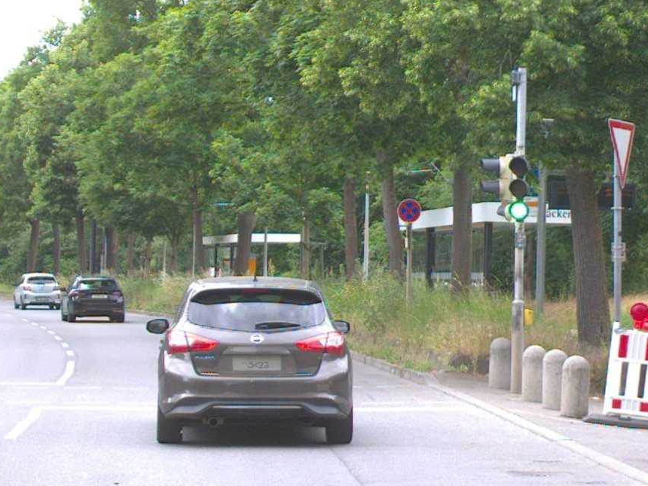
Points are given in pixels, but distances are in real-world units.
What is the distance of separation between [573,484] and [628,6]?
54.3ft

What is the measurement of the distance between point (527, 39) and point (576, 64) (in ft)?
3.82

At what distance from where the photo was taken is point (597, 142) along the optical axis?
35032mm

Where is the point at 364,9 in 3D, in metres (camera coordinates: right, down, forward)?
(0.55, -3.20, 35.72)

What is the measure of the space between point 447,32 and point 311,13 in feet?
28.7

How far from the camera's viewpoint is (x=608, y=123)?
3495cm

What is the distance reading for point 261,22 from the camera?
43600 millimetres

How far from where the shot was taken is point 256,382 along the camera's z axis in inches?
868

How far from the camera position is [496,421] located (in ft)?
87.5

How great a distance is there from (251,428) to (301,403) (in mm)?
601

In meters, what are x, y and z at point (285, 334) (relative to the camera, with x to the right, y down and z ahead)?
(-0.32, 0.78, 22.22)

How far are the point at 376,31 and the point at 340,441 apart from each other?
41.3 ft

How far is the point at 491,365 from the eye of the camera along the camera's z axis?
36095mm

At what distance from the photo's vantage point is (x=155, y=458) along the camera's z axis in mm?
21024

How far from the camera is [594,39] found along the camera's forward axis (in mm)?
34598

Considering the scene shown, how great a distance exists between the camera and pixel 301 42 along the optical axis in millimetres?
42392

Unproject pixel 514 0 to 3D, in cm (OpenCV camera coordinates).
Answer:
(254, -322, 3457)
